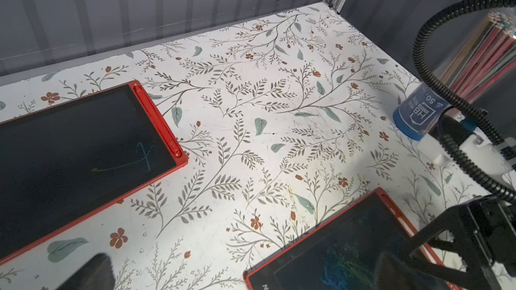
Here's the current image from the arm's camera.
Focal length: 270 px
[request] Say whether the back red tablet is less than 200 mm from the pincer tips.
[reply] No
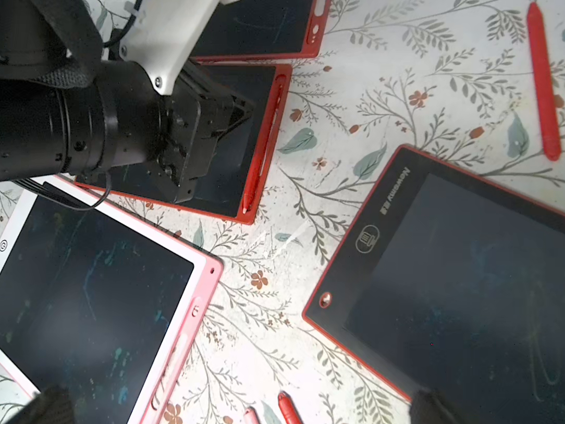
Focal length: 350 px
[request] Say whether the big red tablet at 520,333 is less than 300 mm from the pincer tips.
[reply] Yes
